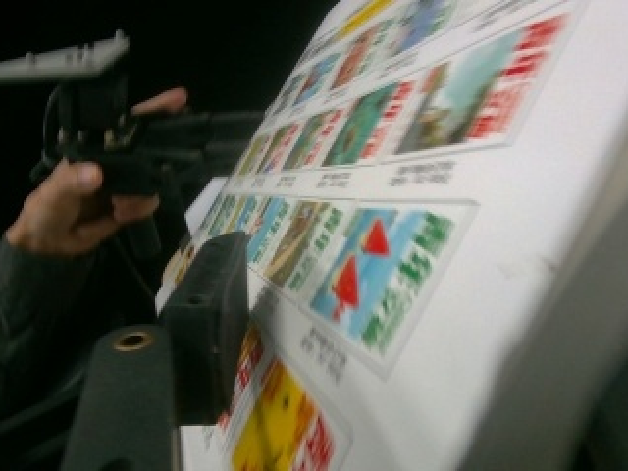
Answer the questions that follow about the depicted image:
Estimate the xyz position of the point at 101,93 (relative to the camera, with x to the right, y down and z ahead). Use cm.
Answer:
(-14.4, -9.6, 28.3)

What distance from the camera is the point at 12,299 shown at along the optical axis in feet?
1.140

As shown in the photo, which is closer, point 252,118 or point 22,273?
point 252,118

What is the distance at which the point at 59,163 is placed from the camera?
0.940ft

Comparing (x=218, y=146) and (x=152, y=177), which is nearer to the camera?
(x=152, y=177)

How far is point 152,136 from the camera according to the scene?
1.035ft

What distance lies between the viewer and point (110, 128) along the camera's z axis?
0.295 meters

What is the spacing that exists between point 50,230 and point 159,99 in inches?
5.36

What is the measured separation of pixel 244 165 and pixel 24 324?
25.1cm

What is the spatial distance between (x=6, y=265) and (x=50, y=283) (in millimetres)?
35

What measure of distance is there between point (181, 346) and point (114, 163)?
237mm

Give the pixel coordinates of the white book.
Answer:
[473,197]

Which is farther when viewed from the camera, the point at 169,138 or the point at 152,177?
the point at 169,138

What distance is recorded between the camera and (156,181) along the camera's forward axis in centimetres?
27.8

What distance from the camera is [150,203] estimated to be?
33.5 centimetres

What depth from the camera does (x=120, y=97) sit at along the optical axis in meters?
0.296

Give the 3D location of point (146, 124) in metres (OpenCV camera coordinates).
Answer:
(-0.128, -0.084, 0.319)

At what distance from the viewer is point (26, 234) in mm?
329
